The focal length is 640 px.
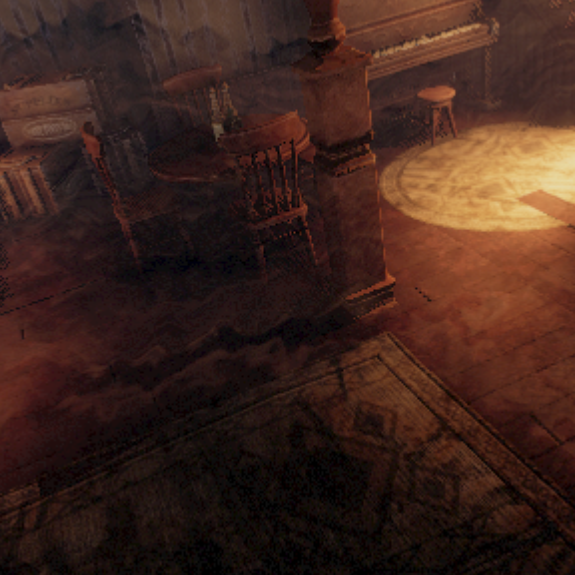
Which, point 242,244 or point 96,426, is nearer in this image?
point 96,426

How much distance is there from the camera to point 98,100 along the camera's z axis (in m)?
6.95

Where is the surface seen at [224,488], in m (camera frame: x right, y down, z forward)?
(-0.33, 1.07, 3.26)

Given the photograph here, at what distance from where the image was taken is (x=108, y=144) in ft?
23.2

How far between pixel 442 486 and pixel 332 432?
27.3 inches

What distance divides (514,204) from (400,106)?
2.67 meters

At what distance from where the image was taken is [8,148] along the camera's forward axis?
7829mm

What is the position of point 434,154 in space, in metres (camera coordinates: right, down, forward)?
(1.48, -1.29, 6.60)

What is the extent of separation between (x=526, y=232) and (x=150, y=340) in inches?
117

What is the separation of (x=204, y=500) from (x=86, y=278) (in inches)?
118

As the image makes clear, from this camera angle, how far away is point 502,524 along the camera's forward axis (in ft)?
9.10

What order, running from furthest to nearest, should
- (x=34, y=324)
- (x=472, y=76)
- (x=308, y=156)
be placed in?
(x=472, y=76), (x=308, y=156), (x=34, y=324)

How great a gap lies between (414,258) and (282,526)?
8.55 feet

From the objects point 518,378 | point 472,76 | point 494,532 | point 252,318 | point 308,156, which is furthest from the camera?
point 472,76

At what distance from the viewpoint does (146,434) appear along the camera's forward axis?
3.75m

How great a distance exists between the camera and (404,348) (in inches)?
158

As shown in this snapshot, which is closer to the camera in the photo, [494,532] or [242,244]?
[494,532]

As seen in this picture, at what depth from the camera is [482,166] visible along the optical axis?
6142 millimetres

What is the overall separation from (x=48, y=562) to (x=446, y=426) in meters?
2.14

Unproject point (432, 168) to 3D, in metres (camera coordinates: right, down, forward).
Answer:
(1.40, -1.11, 6.31)

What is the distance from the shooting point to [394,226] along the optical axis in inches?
216

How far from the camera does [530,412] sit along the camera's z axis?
3.38 metres

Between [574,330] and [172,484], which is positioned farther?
[574,330]
